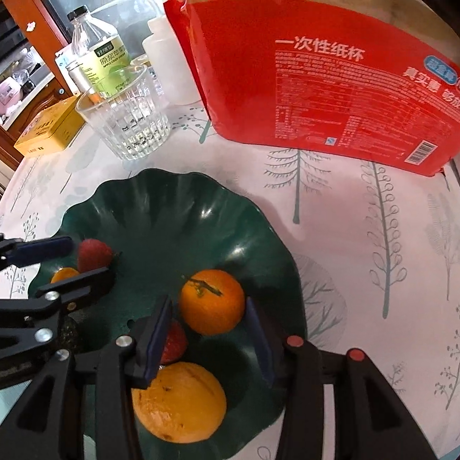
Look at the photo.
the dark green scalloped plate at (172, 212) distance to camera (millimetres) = 168
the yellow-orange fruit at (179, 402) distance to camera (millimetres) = 87
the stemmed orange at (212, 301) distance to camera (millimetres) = 103
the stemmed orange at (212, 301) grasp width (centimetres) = 3.5
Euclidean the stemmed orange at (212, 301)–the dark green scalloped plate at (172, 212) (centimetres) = 9.0
